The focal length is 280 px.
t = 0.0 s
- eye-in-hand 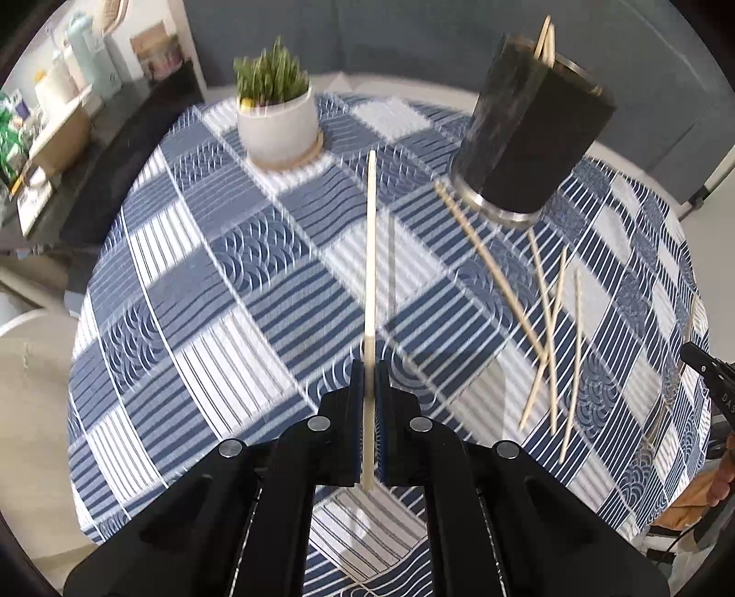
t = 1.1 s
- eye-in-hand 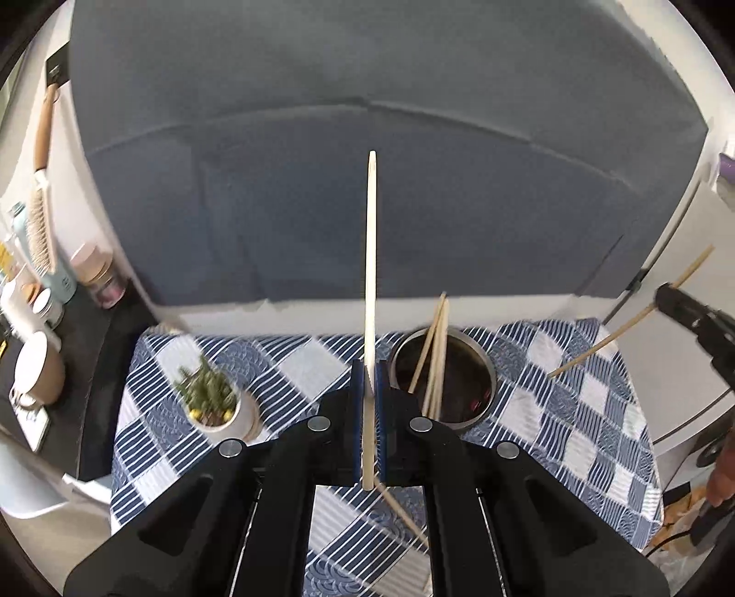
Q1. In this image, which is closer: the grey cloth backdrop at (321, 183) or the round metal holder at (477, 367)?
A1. The round metal holder.

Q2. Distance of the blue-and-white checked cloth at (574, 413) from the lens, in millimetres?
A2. Approximately 374 millimeters.

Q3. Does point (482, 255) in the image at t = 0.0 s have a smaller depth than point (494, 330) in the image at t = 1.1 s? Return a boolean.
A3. True

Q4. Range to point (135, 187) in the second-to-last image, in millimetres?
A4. Approximately 245 millimeters.

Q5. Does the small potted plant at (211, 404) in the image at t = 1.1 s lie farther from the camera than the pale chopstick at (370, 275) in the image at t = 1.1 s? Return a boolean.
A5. True

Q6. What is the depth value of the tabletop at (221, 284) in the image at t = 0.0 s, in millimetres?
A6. Approximately 210 millimeters.

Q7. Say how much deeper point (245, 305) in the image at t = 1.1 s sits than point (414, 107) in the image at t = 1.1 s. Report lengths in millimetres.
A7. Approximately 212 millimeters.

